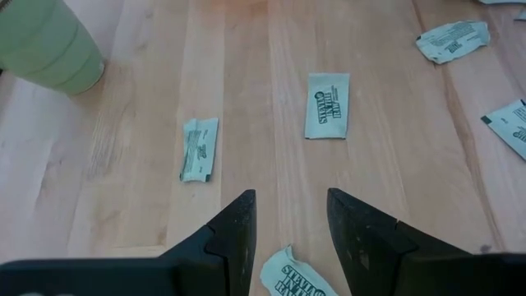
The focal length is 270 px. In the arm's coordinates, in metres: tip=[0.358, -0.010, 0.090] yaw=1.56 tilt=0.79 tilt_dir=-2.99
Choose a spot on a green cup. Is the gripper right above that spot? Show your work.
Green cup: at (50, 53)
Going straight down, the gripper lands at: (301, 229)
Error right in the picture ≈ -0.213 m
Error up in the picture ≈ 0.152 m
Picture right, in the arm's axes = (cos(yaw), sin(yaw)) = (cos(1.56), sin(1.56)) = (0.011, 1.000)
Picture up, in the arm's axes = (-sin(yaw), cos(yaw)) = (-1.000, 0.011)
Move = error right × picture right + error up × picture up = -0.213 × (0.011, 1.000) + 0.152 × (-1.000, 0.011) = (-0.154, -0.211) m
Goal = tip + move = (0.358, -0.010) + (-0.154, -0.211) = (0.204, -0.221) m
Length of the move = √((-0.154)² + (-0.211)²) = 0.261 m
Lined up (within 0.02 m)? 0.261 ≥ 0.02, so no
